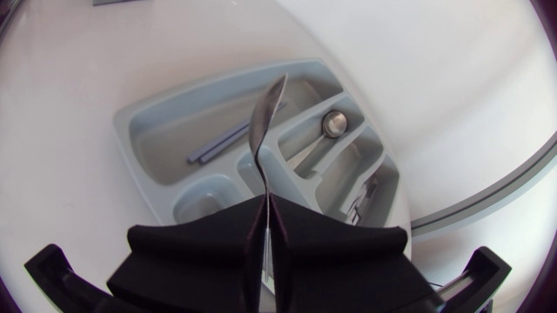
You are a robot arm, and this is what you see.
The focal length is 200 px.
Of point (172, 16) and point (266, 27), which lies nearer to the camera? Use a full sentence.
In this photo, of point (172, 16) and point (266, 27), the one closer to the camera is point (172, 16).
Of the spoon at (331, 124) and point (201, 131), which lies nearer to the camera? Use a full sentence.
In this photo, of the spoon at (331, 124) and point (201, 131), the one closer to the camera is point (201, 131).
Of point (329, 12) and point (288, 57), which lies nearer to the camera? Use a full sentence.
In this photo, of point (329, 12) and point (288, 57), the one closer to the camera is point (288, 57).
